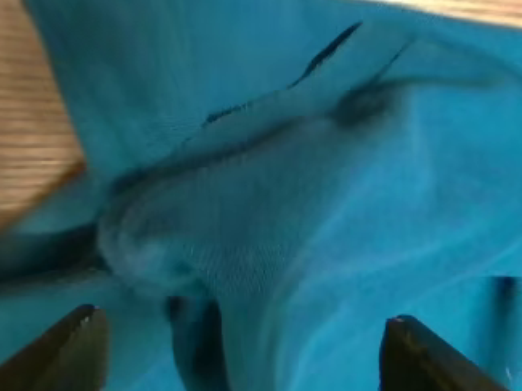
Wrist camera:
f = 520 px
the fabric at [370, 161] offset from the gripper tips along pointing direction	9.1 cm
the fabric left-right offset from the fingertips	4.3 cm right
